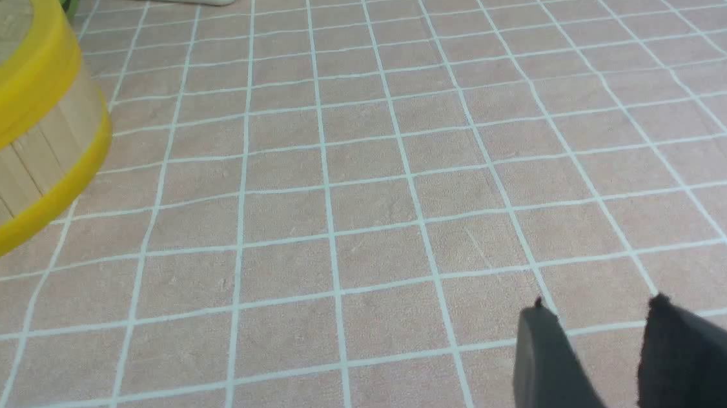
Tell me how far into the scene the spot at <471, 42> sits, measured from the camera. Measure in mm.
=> 448
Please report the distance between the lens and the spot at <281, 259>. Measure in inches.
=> 11.6
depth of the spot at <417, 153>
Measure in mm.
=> 351
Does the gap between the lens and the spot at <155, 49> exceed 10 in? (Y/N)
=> Y
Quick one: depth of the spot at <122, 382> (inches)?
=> 9.9
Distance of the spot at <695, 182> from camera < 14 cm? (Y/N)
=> N
